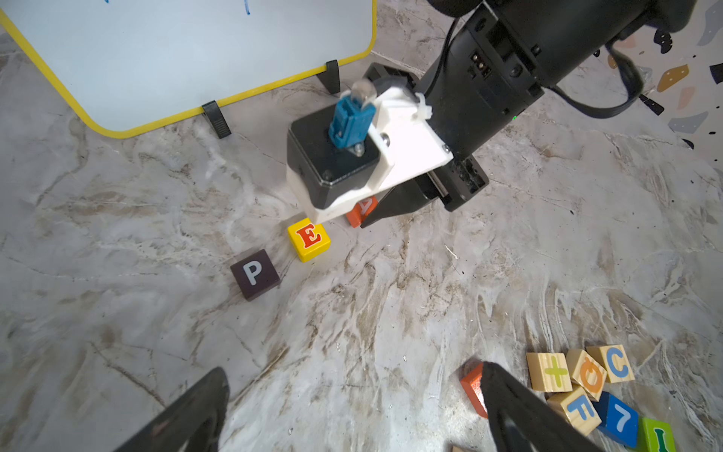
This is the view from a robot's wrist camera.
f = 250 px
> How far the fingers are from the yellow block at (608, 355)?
0.291 meters, roughly.
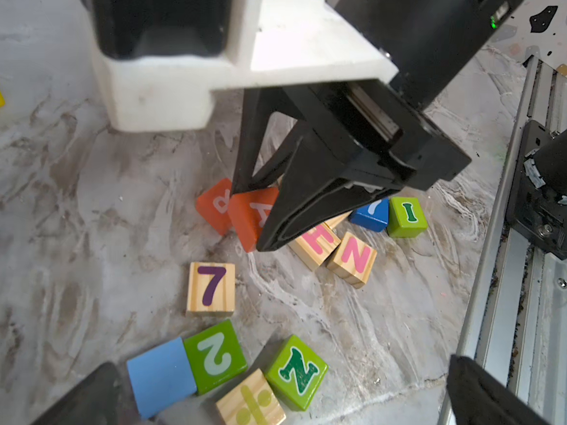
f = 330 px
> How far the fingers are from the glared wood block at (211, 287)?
0.125 meters, roughly.
